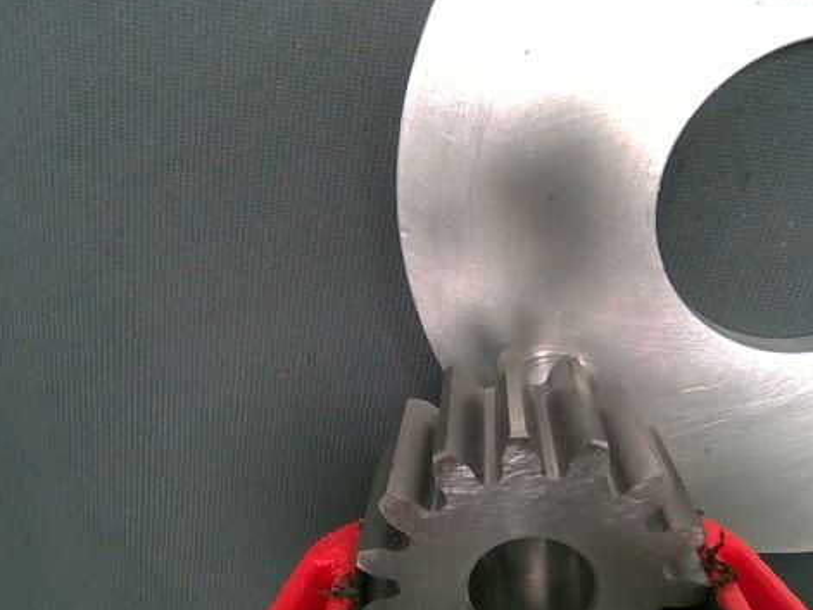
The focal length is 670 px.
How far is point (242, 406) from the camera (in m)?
0.140
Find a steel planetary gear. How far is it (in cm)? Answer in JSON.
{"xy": [525, 583], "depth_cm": 8.5}
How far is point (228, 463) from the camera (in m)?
0.147
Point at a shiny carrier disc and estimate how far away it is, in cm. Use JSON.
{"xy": [594, 211], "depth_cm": 10.7}
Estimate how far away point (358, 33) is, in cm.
10.8
